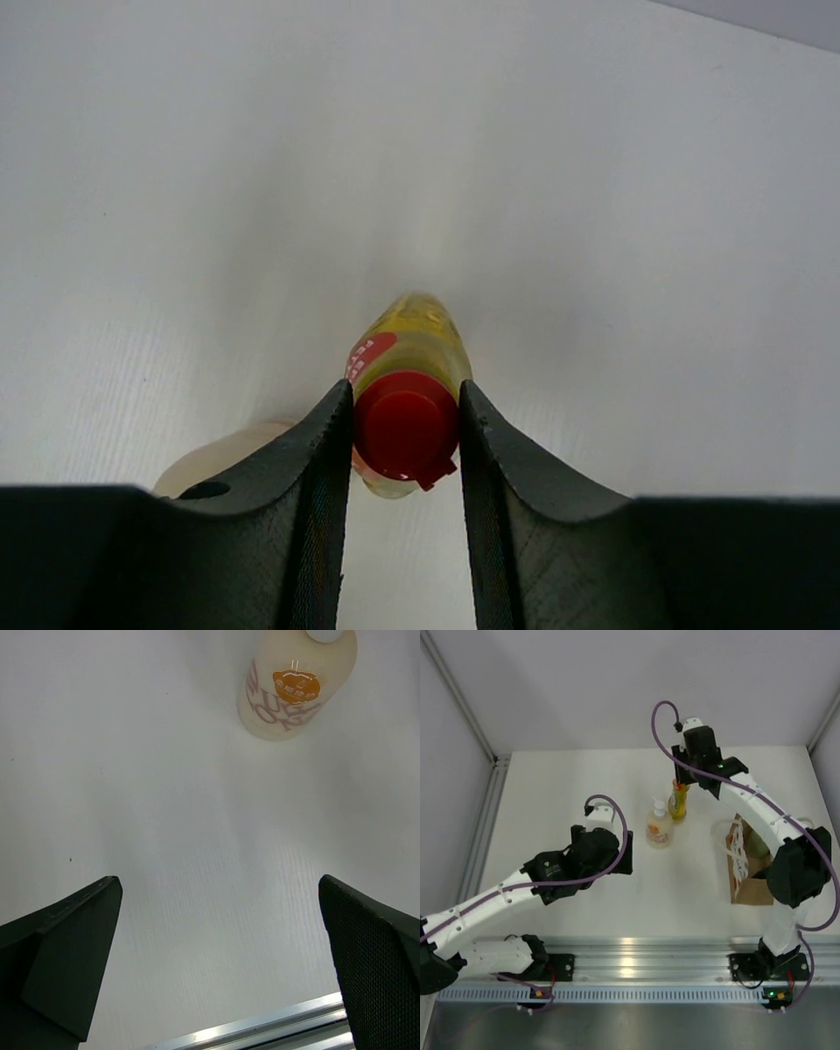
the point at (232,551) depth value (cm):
4.9
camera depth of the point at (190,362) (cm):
34.5
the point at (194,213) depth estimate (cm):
35.1
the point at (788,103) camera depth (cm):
36.6
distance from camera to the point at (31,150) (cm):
35.2
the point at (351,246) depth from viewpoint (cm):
35.2
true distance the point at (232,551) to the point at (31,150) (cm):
41.7
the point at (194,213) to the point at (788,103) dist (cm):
42.8
